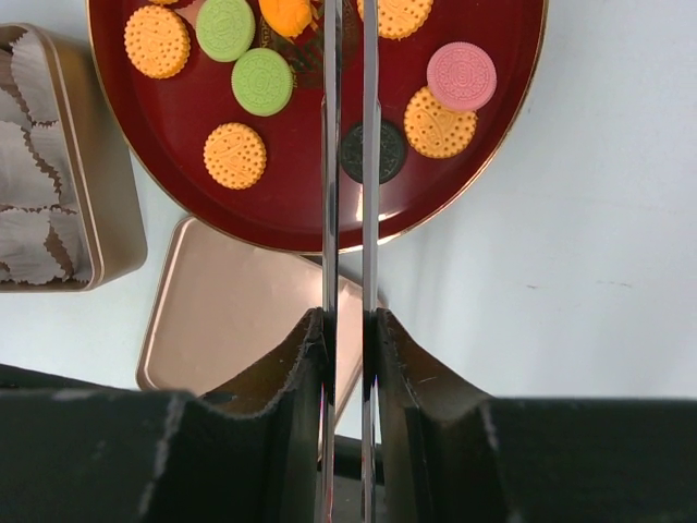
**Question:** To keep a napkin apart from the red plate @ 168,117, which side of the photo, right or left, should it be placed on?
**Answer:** Right

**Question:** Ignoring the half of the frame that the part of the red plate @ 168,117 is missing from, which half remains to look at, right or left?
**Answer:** Left

